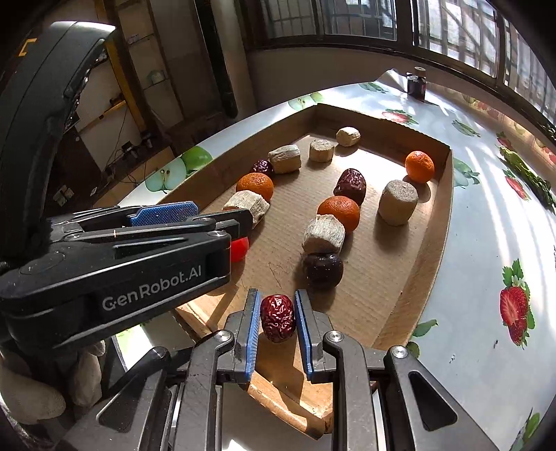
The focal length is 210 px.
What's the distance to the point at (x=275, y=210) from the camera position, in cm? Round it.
19
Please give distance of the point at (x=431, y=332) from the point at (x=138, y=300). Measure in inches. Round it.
6
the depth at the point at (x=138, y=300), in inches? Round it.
2
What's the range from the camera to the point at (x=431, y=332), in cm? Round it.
11
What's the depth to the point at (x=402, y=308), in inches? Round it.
4
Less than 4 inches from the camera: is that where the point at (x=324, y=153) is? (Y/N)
N.
